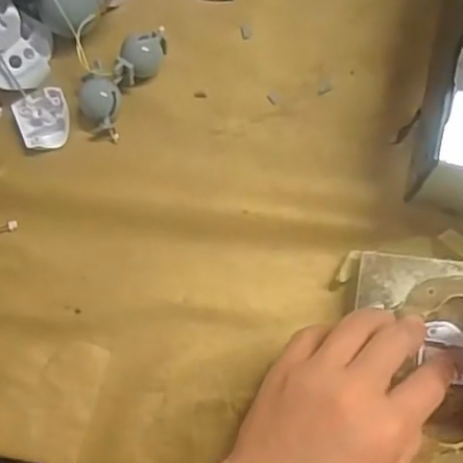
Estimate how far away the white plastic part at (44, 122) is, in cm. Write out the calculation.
Endpoints: (44, 87), (44, 150)
Actual size ≈ 3.8 cm
Size in pixels = 150 − 87 = 63 px
Focal length ≈ 660 px
Depth = focal length × actual size / size in pixels = 660 × 3.8 / 63 = 39.8 cm
